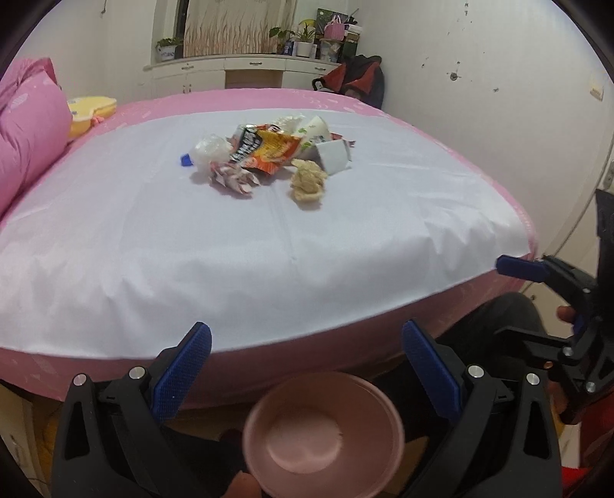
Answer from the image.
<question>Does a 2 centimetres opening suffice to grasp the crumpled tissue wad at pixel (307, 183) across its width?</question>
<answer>no</answer>
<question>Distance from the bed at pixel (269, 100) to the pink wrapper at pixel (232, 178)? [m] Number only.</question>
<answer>0.818</answer>
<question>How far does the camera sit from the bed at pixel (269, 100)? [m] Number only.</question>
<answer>0.855</answer>
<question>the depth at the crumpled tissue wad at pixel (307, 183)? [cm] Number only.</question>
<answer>28.5</answer>
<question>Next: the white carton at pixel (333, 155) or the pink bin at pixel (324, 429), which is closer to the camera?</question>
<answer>white carton</answer>
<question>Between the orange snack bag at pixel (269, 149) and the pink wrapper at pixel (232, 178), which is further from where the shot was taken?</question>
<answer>orange snack bag</answer>
